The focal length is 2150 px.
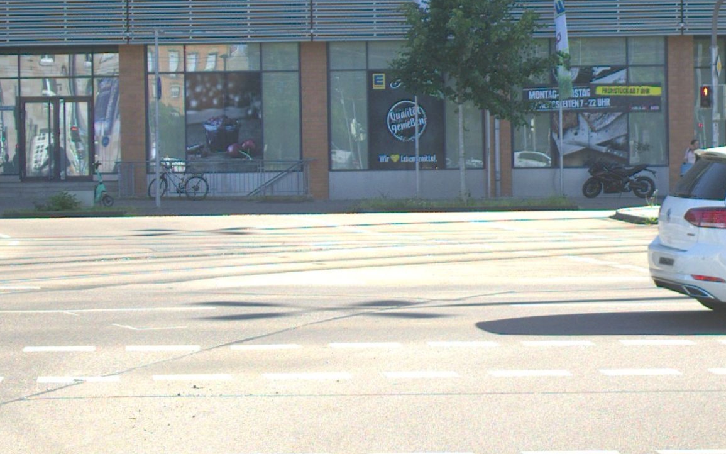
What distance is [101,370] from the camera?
1375 cm

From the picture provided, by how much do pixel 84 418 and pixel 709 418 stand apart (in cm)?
337

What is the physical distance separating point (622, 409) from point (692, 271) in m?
4.31

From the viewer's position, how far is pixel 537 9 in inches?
2443

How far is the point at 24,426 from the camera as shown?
37.3 feet

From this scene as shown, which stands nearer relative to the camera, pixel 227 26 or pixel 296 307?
pixel 296 307

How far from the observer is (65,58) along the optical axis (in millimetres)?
65760

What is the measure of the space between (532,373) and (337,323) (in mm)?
3716

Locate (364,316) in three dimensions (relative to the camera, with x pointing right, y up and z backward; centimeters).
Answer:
(2, -72, -1732)

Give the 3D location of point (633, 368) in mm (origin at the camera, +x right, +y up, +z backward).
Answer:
(1742, -903, -13856)

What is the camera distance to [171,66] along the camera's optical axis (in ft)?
209

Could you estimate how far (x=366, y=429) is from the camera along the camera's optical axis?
36.5ft

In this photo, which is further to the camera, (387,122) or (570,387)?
(387,122)

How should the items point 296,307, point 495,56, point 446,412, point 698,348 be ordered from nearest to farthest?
point 446,412 → point 698,348 → point 296,307 → point 495,56

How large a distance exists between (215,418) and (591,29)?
169 ft

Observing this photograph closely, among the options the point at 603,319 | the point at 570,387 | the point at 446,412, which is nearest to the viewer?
the point at 446,412

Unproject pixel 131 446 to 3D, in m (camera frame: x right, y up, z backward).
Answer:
(-1.14, -1.07, -10.66)

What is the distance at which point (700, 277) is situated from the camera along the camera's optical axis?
1607 cm

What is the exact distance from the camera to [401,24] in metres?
62.4

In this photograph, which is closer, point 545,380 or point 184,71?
point 545,380

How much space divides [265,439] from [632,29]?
5220 centimetres

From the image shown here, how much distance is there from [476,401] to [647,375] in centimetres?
172

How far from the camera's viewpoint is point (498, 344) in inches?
596
